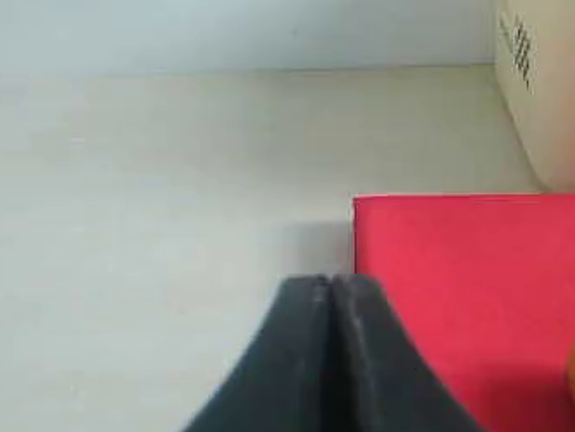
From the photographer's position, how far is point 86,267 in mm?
472

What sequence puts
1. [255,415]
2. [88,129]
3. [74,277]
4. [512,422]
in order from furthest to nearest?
1. [88,129]
2. [74,277]
3. [512,422]
4. [255,415]

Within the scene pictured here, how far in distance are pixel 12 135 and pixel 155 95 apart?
0.349 ft

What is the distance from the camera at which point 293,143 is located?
0.571 metres

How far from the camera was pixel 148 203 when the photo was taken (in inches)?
20.47

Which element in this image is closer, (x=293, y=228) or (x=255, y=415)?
(x=255, y=415)

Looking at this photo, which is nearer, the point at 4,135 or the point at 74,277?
the point at 74,277

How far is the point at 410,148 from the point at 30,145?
0.261 m

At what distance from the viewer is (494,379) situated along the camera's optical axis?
1.165ft

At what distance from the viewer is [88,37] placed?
0.663 meters

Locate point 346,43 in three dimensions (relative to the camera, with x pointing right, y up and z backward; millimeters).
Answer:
(47, 135, -657)

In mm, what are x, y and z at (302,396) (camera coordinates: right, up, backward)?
(2, -18, -87)

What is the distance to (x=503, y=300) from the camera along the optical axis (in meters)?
0.390

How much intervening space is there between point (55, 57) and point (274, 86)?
0.584ft

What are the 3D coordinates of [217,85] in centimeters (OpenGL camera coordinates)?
(-5.5, 10.2, -65.7)

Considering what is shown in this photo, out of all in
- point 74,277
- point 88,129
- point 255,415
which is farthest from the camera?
point 88,129

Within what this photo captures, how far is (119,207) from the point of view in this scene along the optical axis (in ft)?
1.708

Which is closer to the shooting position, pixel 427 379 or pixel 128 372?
pixel 427 379

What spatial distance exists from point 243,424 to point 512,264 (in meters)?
0.345

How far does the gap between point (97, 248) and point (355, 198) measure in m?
0.147

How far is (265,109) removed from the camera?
2.025 ft

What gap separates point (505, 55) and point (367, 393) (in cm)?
51.6

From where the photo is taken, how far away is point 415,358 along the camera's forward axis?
0.095 metres
